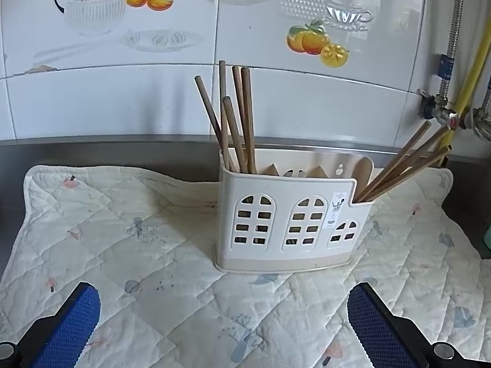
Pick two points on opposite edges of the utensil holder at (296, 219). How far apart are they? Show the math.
True size ≈ 15.6 cm
Opposite edges: (292, 271), (298, 149)
Size in pixels = √((298 - 292)² + (271 - 149)²) = 122 px
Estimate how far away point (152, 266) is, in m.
0.377
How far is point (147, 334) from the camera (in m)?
0.295
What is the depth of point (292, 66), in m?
0.409
